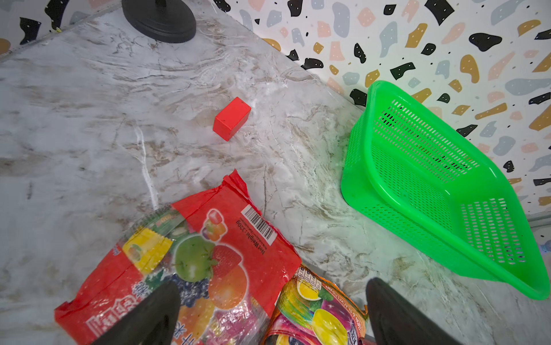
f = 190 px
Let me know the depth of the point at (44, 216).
17.8 centimeters
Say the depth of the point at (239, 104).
29.1 centimeters
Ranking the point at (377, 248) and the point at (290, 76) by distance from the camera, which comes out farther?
the point at (290, 76)
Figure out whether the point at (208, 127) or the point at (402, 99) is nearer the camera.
the point at (208, 127)
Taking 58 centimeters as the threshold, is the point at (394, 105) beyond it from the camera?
no
